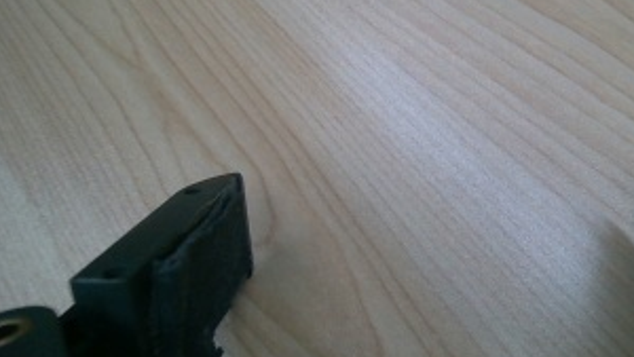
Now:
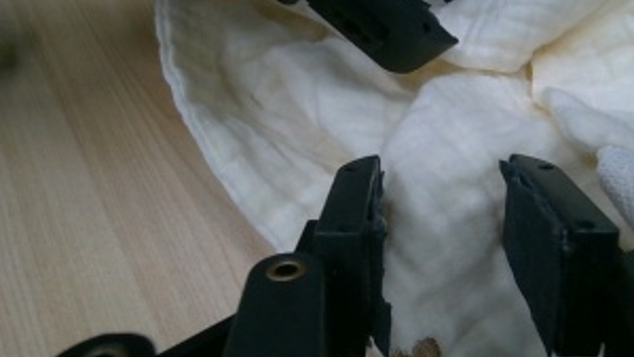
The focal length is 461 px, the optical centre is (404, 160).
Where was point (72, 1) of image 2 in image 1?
out of view
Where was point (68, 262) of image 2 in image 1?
out of view
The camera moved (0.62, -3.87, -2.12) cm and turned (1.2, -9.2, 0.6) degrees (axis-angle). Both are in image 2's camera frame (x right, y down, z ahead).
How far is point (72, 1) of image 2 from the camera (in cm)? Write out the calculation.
Same point in image 1: out of view, so can't triangulate
Depth ≈ 23.2 cm
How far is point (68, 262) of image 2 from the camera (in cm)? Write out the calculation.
Same point in image 1: out of view, so can't triangulate
Depth ≈ 15.6 cm
